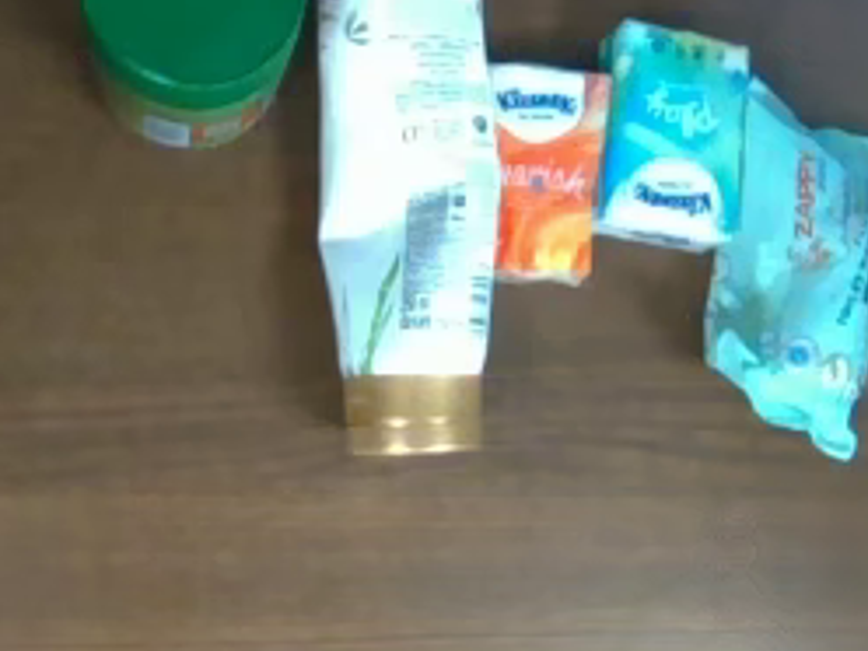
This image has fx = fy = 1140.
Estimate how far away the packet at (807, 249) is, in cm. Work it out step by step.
Physical size: about 11.1 cm
Edge pixels: (767, 421), (835, 135)
Apparent size = sqrt((835 - 767)^2 + (421 - 135)^2) = 294 px
Depth = focal length * physical size / apparent size = 1140 * 11.1 / 294 = 43.0 cm
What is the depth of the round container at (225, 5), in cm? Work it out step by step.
Physical size: about 6.2 cm
Edge pixels: (85, 5), (302, 5)
Apparent size = 302 - 85 = 217 px
Depth = focal length * physical size / apparent size = 1140 * 6.2 / 217 = 32.6 cm
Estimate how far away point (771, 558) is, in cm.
45.4
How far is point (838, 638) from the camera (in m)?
0.460
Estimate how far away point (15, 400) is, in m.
0.405
